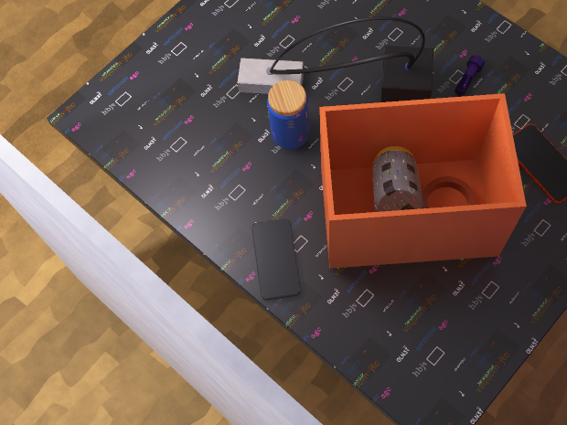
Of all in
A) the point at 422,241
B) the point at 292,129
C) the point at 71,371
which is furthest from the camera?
the point at 71,371

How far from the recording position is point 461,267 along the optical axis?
1411 mm

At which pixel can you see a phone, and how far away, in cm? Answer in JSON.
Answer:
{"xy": [546, 164], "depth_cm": 147.1}

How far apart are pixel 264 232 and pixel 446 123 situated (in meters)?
0.373

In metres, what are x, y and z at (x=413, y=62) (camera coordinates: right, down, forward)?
(0.237, -0.273, 1.459)

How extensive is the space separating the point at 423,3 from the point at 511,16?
89.5 centimetres

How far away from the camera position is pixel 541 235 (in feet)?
4.680

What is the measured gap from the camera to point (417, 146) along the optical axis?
142.9cm

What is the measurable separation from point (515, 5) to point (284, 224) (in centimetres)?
137.6

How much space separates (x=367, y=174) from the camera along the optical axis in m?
1.489

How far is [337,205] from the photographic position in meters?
1.468

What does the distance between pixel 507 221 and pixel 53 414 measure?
129.3cm

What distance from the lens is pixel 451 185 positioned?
4.797 feet

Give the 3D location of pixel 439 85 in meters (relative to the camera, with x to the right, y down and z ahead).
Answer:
(0.304, -0.248, 1.560)

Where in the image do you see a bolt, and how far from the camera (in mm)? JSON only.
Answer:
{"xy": [471, 70], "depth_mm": 1540}

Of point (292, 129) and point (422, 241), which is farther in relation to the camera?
point (292, 129)

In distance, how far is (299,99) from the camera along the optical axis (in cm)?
140.5

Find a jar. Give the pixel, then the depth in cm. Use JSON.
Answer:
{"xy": [396, 180], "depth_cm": 131.7}

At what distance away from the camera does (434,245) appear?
134.7cm

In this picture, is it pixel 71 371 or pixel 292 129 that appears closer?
pixel 292 129
